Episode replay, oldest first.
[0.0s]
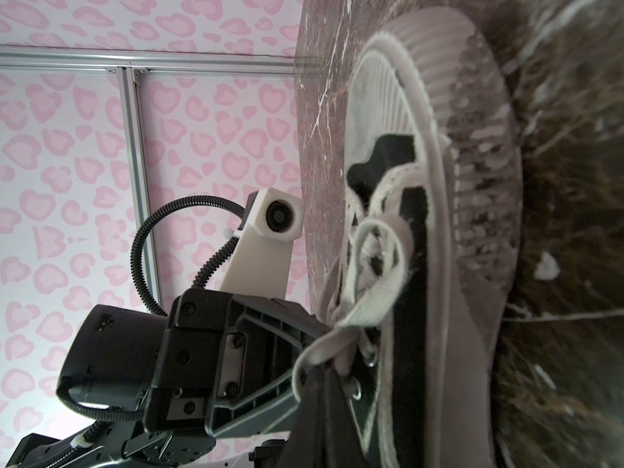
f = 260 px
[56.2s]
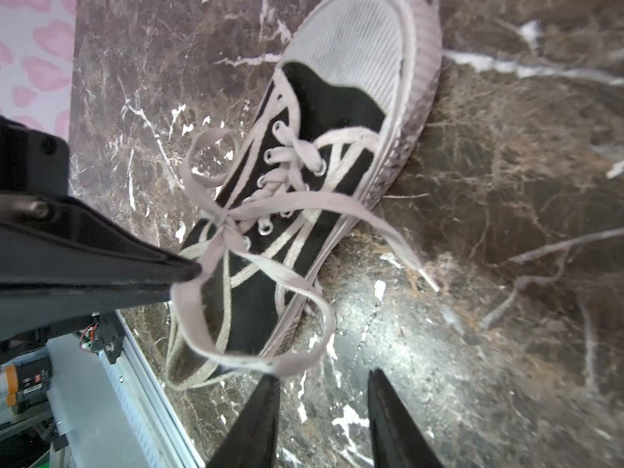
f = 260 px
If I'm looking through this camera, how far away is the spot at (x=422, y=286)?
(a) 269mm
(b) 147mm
(b)
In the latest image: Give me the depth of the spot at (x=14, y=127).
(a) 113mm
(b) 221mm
(a)
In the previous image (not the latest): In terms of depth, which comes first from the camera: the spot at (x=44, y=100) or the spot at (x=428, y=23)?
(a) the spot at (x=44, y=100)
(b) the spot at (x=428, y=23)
(b)
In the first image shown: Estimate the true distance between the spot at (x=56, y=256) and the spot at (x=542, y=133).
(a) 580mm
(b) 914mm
(b)
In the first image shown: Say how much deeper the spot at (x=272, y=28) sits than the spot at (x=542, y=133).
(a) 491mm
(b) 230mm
(a)
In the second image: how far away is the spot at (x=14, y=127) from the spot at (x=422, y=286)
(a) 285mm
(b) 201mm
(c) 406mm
(b)
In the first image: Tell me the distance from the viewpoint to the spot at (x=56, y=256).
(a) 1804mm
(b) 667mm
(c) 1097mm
(b)
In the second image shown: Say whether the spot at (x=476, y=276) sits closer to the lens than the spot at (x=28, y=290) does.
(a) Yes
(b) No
(b)
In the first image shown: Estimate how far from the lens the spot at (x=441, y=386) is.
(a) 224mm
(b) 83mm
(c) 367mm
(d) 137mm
(b)
